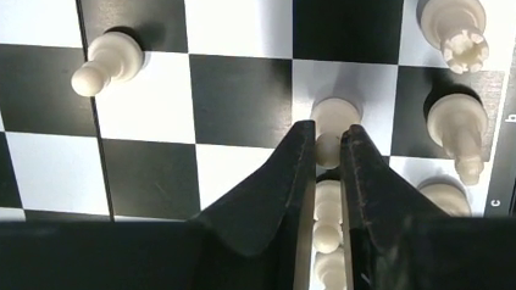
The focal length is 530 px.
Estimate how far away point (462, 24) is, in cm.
13.2
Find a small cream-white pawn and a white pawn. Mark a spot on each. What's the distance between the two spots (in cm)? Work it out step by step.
Small cream-white pawn: at (326, 239), depth ~ 16.8 cm
White pawn: at (115, 53), depth ~ 15.2 cm
Difference in the image plane ~ 8.5 cm
Depth difference = 16.8 - 15.2 = 1.6 cm
Distance = sqrt(difference in the image plane**2 + depth difference**2) = sqrt(8.5**2 + 1.6**2) = 8.6 cm
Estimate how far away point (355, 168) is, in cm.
10.2
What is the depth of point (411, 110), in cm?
16.2
